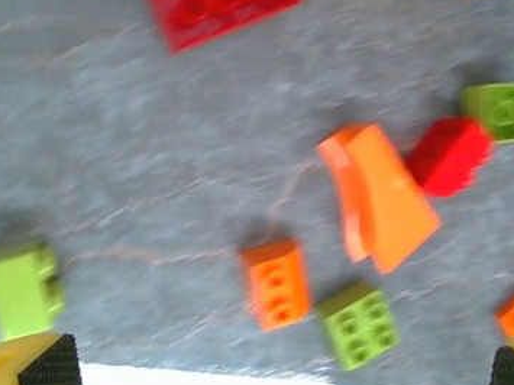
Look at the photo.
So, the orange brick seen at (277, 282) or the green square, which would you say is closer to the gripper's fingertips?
orange brick
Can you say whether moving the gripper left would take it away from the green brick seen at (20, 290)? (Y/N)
N
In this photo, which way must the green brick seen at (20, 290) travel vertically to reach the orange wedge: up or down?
up
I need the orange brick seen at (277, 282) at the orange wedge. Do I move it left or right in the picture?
right
